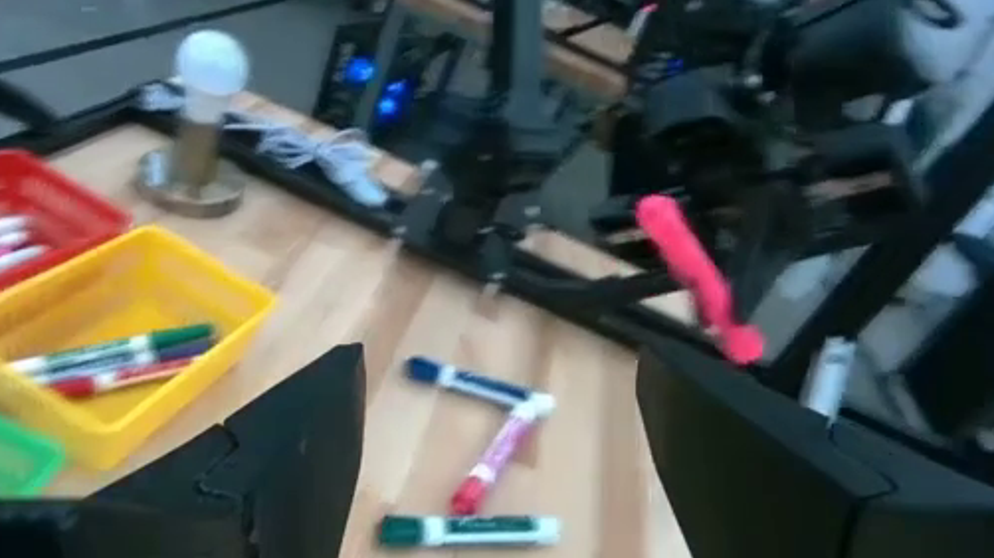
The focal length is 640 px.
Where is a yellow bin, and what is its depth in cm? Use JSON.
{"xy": [143, 285], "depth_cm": 45.9}
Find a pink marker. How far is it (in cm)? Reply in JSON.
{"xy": [531, 408], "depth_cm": 50.6}
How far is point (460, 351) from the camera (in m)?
0.558
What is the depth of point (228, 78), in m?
0.539
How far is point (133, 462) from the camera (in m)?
0.365
